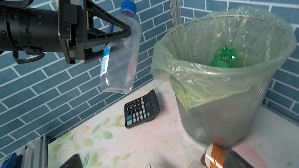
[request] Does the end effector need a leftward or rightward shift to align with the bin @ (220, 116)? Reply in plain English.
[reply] The bin @ (220, 116) is positioned to the gripper's right.
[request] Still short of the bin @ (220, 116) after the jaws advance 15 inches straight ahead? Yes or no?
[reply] No.
